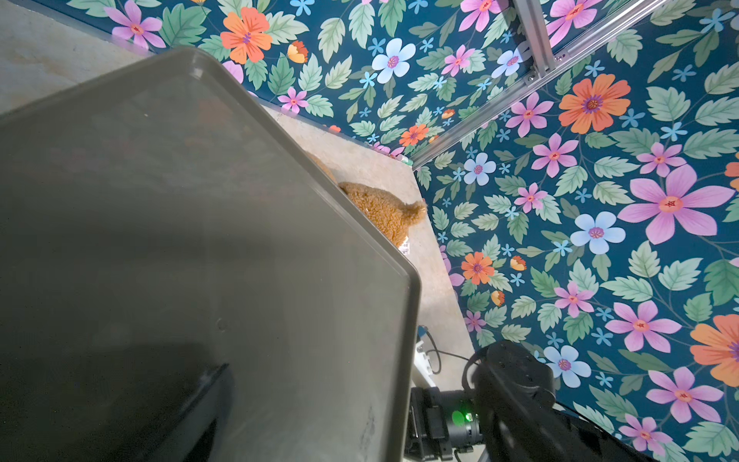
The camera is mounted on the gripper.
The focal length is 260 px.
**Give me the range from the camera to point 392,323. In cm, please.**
18 cm

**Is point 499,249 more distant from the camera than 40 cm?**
Yes

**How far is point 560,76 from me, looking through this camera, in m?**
0.63 m

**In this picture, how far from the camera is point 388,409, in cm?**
15 cm

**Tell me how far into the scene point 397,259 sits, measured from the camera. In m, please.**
0.20 m

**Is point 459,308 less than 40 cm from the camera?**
No

